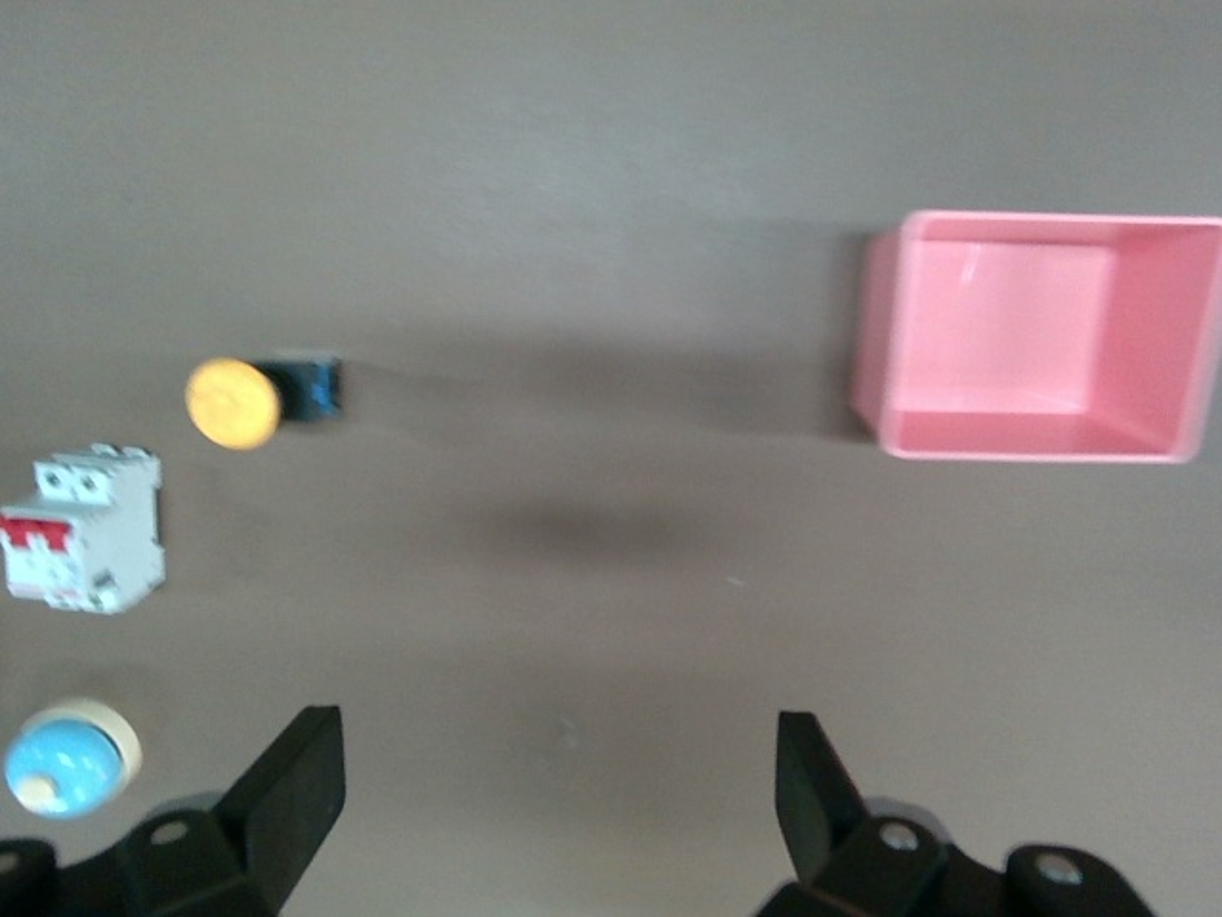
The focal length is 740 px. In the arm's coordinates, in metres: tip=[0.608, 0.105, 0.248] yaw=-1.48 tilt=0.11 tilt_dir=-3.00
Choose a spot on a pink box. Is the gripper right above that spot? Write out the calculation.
Pink box: pixel (1024, 335)
Where the gripper would land: (588, 468)
Gap right in the image ≈ 0.237 m
Gap up in the image ≈ 0.070 m
Image right, in the arm's axes = (cos(yaw), sin(yaw)) = (cos(-1.48), sin(-1.48)) = (0.091, -0.996)
Image up, in the arm's axes = (-sin(yaw), cos(yaw)) = (0.996, 0.091)
Move = gap right * image right + gap up * image up = 0.237 * (0.091, -0.996) + 0.070 * (0.996, 0.091) = (0.091, -0.230) m
Target = tip + move = (0.608, 0.105) + (0.091, -0.230) = (0.699, -0.125) m
Distance to move = sqrt(0.091^2 + (-0.230)^2) = 0.247 m
Lined up (within 0.02 m)? 0.247 >= 0.02, so no
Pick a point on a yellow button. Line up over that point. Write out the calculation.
Yellow button: pixel (231, 396)
Where the gripper would land: (588, 468)
Gap right in the image ≈ -0.151 m
Gap up in the image ≈ 0.054 m
Image right, in the arm's axes = (cos(yaw), sin(yaw)) = (cos(-1.48), sin(-1.48)) = (0.091, -0.996)
Image up, in the arm's axes = (-sin(yaw), cos(yaw)) = (0.996, 0.091)
Move = gap right * image right + gap up * image up = -0.151 * (0.091, -0.996) + 0.054 * (0.996, 0.091) = (0.040, 0.155) m
Target = tip + move = (0.608, 0.105) + (0.040, 0.155) = (0.648, 0.260) m
Distance to move = sqrt(0.040^2 + 0.155^2) = 0.160 m
Already lined up (within 0.02 m)? 0.160 >= 0.02, so no
